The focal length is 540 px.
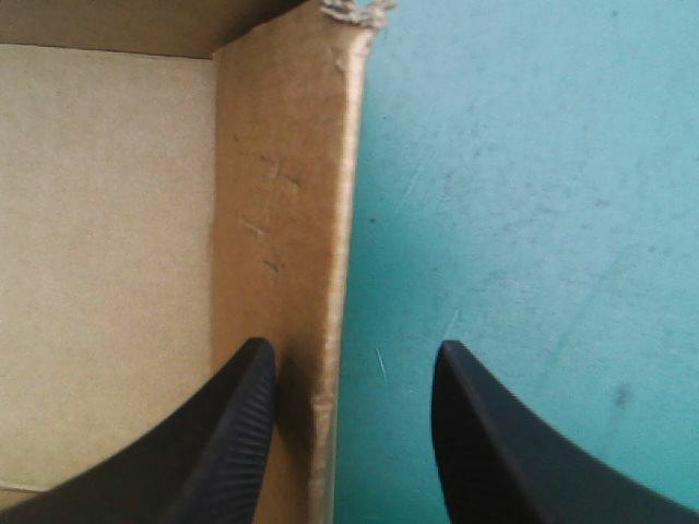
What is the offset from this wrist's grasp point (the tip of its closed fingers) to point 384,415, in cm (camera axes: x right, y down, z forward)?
(1.3, 3.8, 9.1)

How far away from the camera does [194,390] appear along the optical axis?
0.687ft

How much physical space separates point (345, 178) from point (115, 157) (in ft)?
0.425

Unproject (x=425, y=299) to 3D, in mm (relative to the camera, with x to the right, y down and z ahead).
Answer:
(30, 24, 209)

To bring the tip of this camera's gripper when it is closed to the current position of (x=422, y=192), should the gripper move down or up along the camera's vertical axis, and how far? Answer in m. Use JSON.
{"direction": "up", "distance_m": 0.049}

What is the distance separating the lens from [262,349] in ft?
0.362

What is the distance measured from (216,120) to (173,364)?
94 mm

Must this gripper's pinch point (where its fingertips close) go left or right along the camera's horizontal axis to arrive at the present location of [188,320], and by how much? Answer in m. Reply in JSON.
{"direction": "left", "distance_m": 0.062}

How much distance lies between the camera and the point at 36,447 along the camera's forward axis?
21.3cm

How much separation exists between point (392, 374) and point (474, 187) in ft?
0.261

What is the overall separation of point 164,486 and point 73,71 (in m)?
0.174

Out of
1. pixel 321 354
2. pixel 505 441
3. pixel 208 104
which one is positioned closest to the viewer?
pixel 505 441

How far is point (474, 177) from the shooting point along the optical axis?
204 millimetres

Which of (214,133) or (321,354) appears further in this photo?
(214,133)

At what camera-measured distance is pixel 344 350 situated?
21.1 centimetres

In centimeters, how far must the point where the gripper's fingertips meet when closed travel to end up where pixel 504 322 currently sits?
10.4

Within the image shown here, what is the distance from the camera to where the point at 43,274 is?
205mm

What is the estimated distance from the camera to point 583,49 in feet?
0.657

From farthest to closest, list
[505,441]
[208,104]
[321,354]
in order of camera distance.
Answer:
[208,104] → [321,354] → [505,441]

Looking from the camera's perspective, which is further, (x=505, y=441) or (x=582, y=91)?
(x=582, y=91)

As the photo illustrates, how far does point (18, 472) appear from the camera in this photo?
0.705ft

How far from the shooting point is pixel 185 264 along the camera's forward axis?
0.203 metres

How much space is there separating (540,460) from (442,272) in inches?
5.29

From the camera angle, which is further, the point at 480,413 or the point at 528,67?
the point at 528,67

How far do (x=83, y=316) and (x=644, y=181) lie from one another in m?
0.217

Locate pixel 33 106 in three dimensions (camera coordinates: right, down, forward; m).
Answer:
(-0.114, -0.047, 0.197)

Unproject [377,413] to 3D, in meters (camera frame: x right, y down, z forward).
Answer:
(0.011, 0.070, 0.213)
